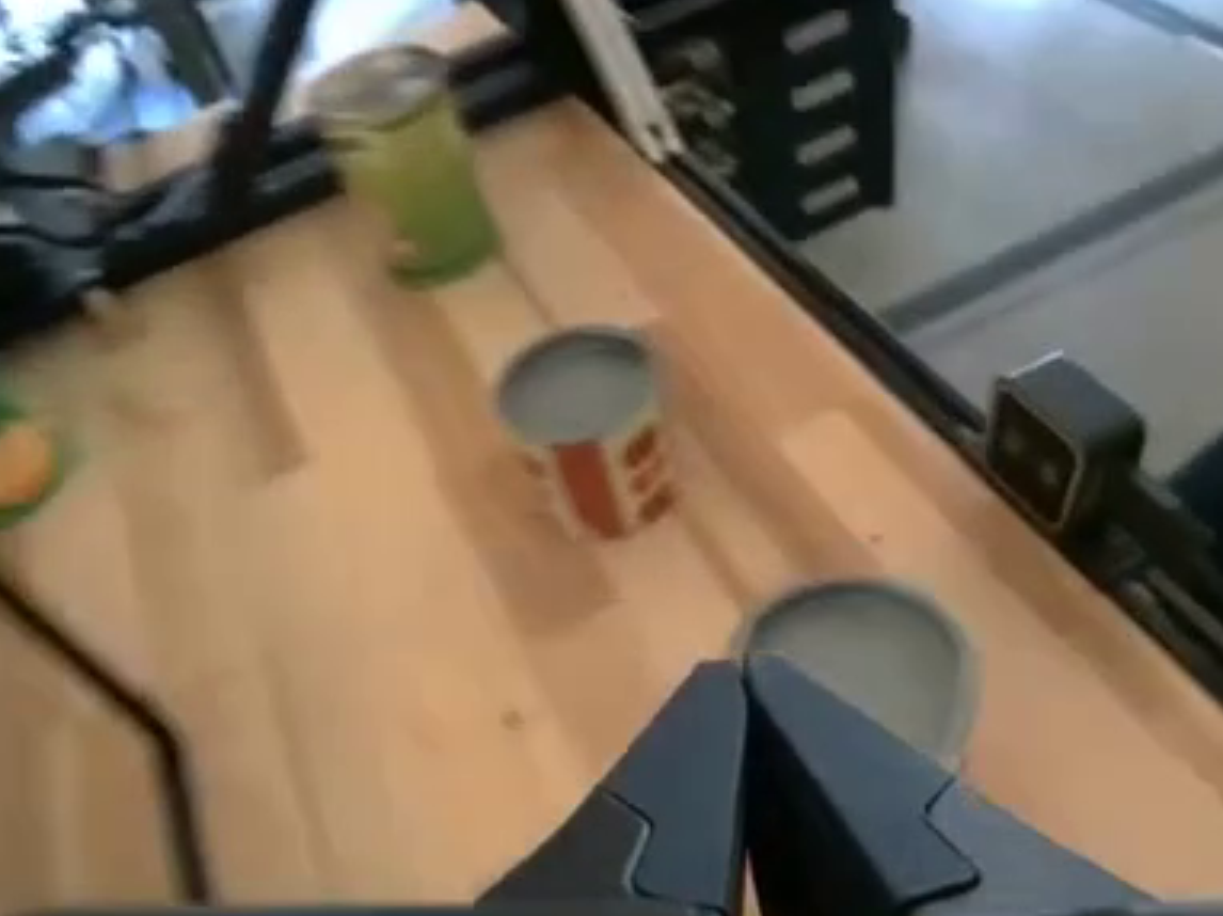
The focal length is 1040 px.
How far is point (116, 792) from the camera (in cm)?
36.0
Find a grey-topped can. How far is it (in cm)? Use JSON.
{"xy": [862, 645], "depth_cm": 33.6}
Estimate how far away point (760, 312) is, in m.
0.450
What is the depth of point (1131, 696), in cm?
31.0
